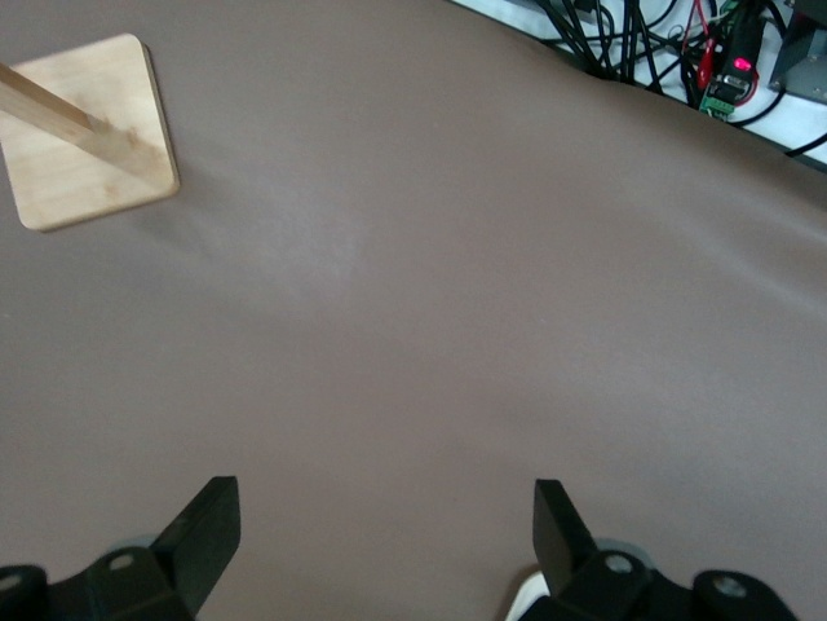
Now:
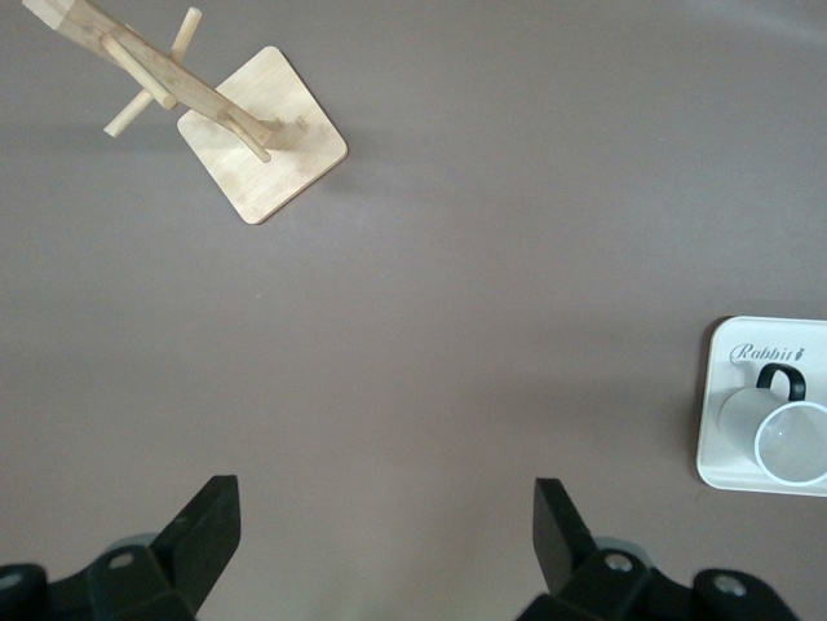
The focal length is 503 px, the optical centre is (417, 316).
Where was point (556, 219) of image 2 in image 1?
[389, 363]
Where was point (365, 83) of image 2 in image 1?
[226, 119]
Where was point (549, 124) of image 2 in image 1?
[421, 249]
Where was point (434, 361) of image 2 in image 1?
[184, 479]
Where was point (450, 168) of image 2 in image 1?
[287, 255]
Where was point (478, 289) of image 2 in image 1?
[268, 411]
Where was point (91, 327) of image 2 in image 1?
out of view
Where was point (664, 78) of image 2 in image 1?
[571, 248]
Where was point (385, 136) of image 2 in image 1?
[227, 189]
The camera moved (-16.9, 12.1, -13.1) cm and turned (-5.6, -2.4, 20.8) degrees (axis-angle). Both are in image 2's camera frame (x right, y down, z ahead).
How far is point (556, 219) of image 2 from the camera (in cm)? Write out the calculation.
Match in image 1: (389, 363)
Lens distortion: small
With the camera's turn undone = (389, 363) rotated by (5.6, 2.4, -20.8) degrees = (419, 318)
Disparity in x = 419 - 556 = -137 px
Pixels from centre = 419 - 417 = 2 px
Depth = (focal length * move right - pixels from centre * move ahead) / disparity = (503 * (-16.9) - 2 * (-13.1)) / (-137) = (-8500.7 - (-26.2)) / (-137) = -8474.5 / (-137) = 61.9 cm
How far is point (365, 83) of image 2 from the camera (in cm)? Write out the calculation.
Match in image 1: (226, 119)
Lens distortion: small
With the camera's turn undone = (226, 119) rotated by (5.6, 2.4, -20.8) degrees = (176, 145)
Disparity in x = 176 - 365 = -189 px
Pixels from centre = 176 - 417 = -241 px
Depth = (focal length * move right - pixels from centre * move ahead) / disparity = (503 * (-16.9) - (-241) * (-13.1)) / (-189) = (-8500.7 - 3157.1) / (-189) = -11657.8 / (-189) = 61.7 cm
